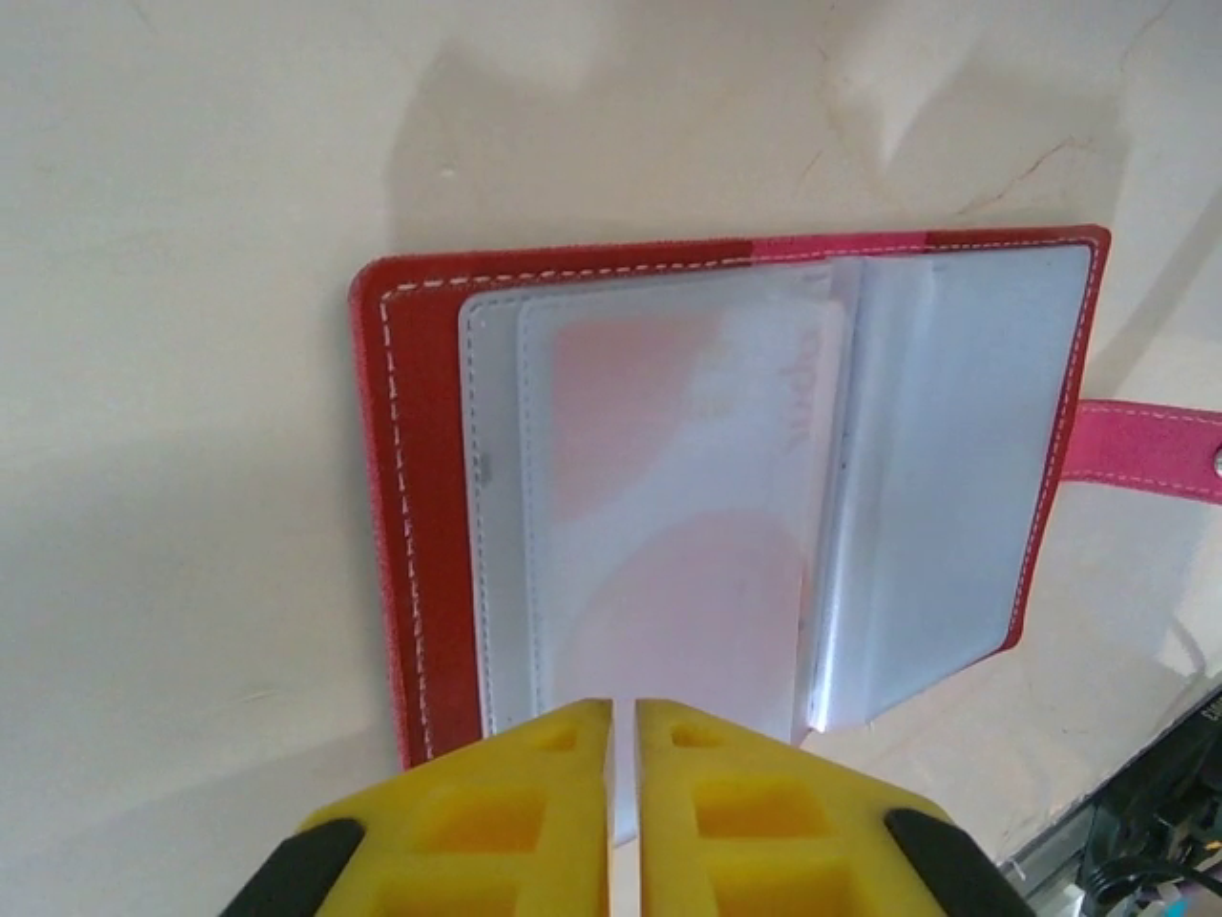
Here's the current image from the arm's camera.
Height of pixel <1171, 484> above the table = 0.9 in
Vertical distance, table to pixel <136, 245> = 0.0 in
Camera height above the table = 3.5 in
